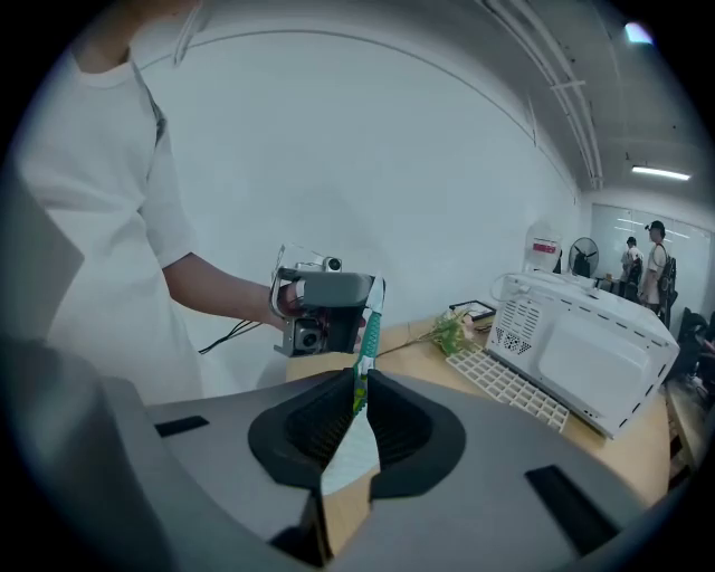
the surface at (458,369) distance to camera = 41.2 cm
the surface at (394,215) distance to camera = 68.3 cm
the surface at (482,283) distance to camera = 99.5 cm
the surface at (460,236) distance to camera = 82.9 cm
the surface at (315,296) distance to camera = 15.8 cm
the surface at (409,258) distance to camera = 76.4 cm
